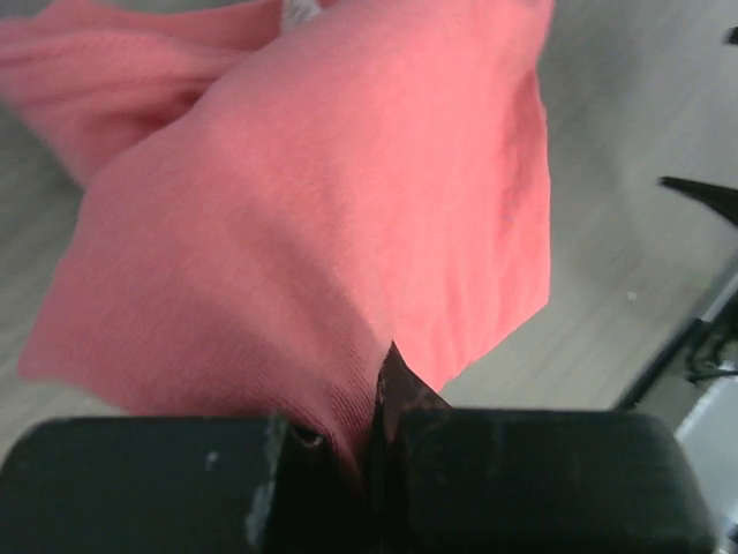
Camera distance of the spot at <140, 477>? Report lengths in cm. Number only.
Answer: 3.1
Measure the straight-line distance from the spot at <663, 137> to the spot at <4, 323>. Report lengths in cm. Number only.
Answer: 44.0
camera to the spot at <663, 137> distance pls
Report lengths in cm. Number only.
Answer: 35.9
